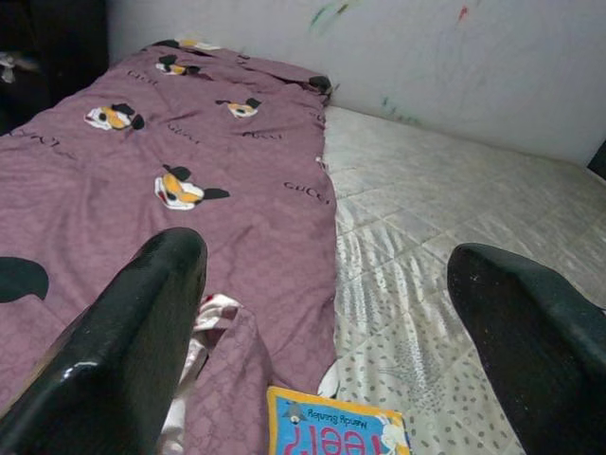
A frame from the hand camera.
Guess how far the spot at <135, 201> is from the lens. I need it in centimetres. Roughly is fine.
61 cm.

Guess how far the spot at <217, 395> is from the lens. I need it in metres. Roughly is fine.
0.31 m.

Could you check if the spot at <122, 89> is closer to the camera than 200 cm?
Yes.

